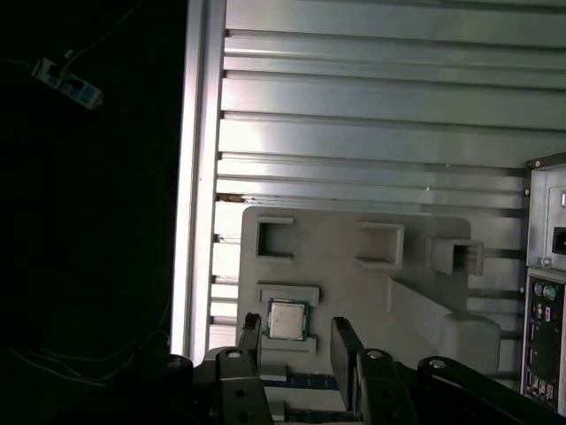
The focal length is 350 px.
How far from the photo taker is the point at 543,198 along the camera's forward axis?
32.4 centimetres

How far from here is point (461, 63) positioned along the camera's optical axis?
335 millimetres

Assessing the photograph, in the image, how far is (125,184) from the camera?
3.857 ft

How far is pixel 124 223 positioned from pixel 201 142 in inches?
37.51

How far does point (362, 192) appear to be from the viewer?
339 mm

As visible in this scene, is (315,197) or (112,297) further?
(112,297)

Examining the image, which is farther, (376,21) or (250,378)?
(376,21)

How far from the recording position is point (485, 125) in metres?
0.34

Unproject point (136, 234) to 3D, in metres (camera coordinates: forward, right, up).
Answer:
(1.179, -0.488, -0.050)

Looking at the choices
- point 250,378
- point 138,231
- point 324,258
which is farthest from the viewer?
point 138,231

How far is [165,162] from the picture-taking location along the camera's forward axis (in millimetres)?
1178

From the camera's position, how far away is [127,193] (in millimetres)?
1176

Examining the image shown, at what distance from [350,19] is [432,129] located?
13.2 centimetres

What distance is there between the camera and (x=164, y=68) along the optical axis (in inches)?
46.27

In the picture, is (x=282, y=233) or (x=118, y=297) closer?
(x=282, y=233)

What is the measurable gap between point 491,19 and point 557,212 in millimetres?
194

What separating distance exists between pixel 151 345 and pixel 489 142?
1178 mm

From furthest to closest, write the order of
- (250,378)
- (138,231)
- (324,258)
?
(138,231)
(324,258)
(250,378)

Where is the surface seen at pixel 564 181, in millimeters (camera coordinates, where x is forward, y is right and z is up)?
(305, 250, 33)

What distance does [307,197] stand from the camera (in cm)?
33.9

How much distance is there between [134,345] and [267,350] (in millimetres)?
1030

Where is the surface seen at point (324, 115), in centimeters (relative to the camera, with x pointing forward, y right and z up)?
(33.8, 4.1, 10.0)

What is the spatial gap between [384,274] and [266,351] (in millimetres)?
133
